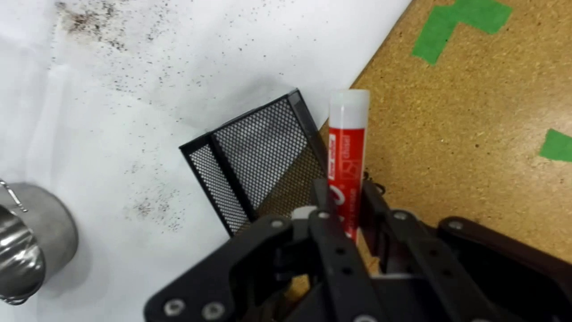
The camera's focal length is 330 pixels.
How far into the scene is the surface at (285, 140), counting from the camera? 30.1 cm
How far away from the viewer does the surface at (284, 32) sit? 27.2 cm
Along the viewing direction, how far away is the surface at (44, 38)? 30.2 cm
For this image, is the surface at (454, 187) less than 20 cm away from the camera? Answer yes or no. no
